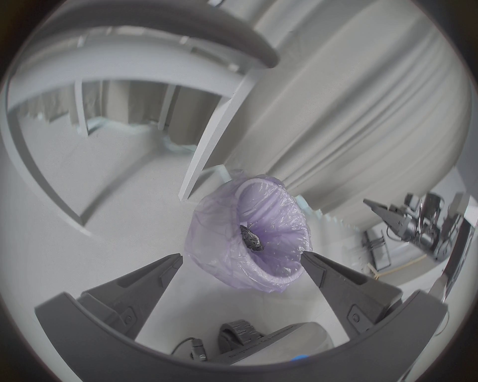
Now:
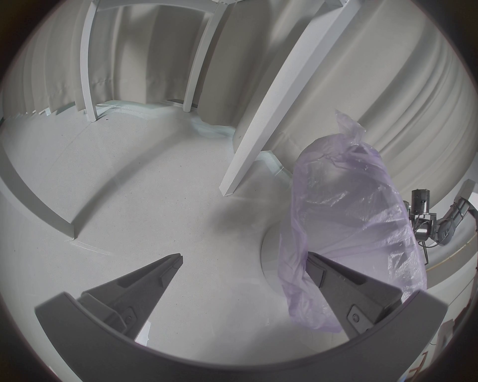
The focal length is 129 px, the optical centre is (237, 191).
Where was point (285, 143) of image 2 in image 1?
[233, 160]
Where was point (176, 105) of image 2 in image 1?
[152, 123]
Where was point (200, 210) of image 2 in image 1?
[164, 209]
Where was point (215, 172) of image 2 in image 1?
[177, 183]
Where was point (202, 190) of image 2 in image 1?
[167, 196]
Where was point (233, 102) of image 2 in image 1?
[194, 128]
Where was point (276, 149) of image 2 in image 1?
[227, 164]
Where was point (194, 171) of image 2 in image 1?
[162, 183]
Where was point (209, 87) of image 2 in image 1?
[176, 116]
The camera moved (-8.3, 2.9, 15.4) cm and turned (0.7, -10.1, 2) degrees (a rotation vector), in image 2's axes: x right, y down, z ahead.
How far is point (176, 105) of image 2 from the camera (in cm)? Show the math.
Same point in image 1: (152, 123)
Lens distortion: too large to triangulate
Depth by eye ≈ 41.1 cm
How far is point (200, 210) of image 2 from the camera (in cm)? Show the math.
Same point in image 1: (164, 209)
Lens distortion: too large to triangulate
Depth by eye ≈ 24.7 cm
